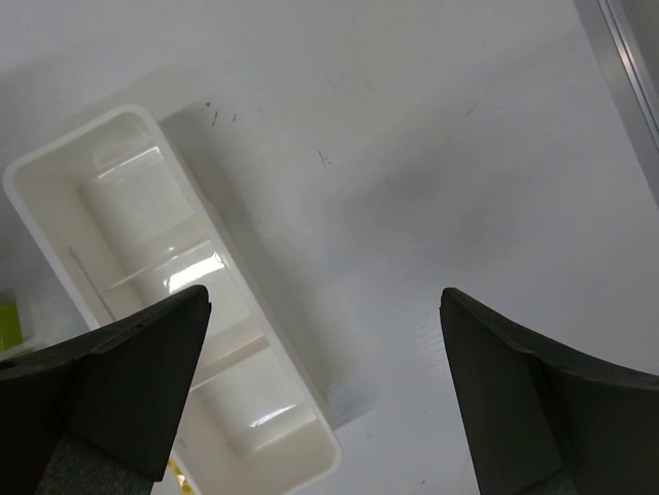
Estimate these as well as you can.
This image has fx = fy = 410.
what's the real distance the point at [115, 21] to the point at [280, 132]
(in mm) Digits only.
143
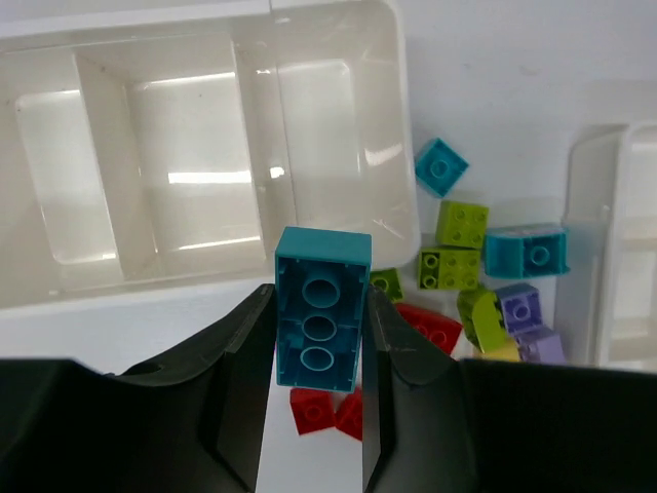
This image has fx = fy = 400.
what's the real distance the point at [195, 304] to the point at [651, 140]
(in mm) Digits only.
382
